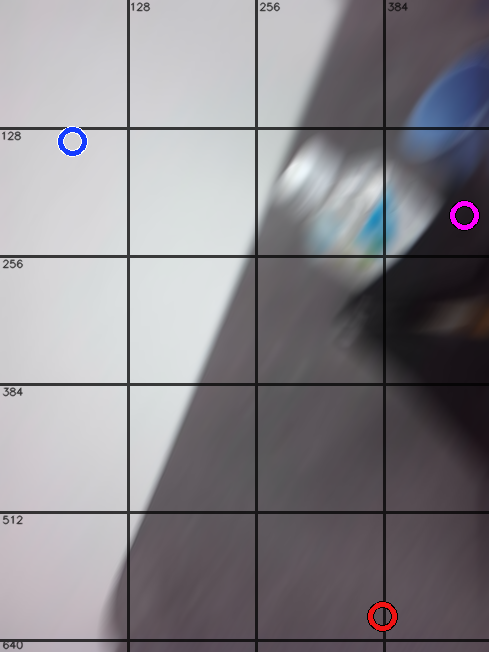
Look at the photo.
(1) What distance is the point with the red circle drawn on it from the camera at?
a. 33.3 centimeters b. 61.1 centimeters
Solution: a
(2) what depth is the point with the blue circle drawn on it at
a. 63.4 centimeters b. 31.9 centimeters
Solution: a
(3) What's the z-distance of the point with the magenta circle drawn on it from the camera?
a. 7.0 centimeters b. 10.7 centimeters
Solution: a
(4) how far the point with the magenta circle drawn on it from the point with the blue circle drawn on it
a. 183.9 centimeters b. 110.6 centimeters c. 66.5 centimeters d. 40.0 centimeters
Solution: c
